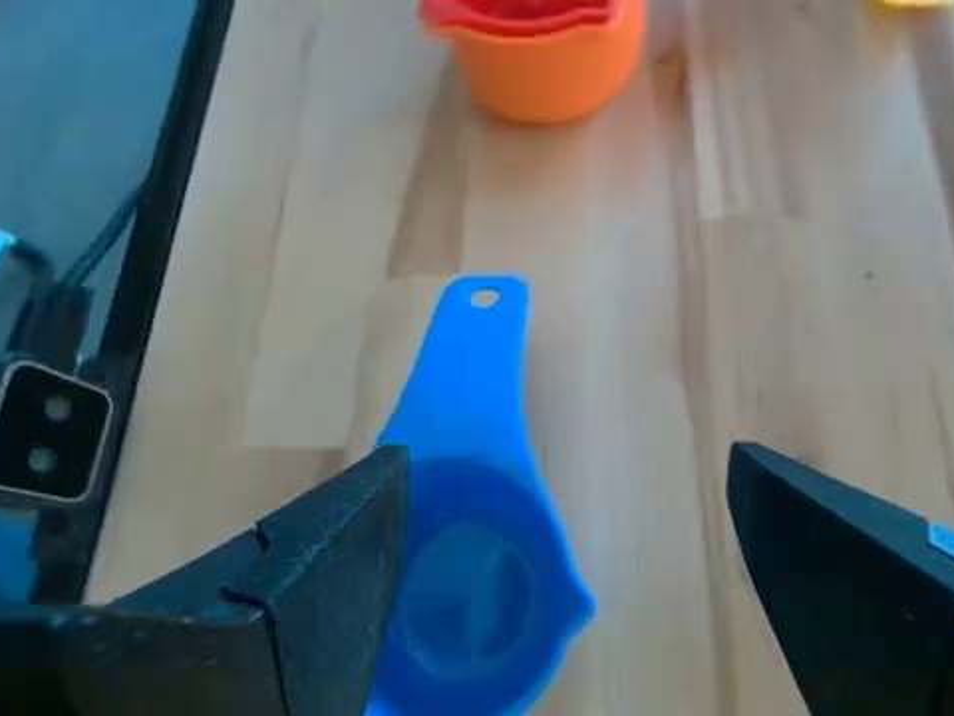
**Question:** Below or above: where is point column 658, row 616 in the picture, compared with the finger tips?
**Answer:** below

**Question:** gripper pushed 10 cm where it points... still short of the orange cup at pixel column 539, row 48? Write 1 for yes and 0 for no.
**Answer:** 1

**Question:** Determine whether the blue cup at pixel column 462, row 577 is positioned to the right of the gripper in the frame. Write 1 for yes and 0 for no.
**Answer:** 0

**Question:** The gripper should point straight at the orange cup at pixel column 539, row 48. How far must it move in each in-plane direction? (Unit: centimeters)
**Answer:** left by 0.2, up by 7.9

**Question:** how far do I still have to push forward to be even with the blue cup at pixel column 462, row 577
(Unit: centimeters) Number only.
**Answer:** 6.6

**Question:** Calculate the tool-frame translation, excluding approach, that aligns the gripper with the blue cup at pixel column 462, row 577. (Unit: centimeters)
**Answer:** left by 2.7, down by 7.7

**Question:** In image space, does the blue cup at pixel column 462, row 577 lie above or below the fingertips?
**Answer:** below

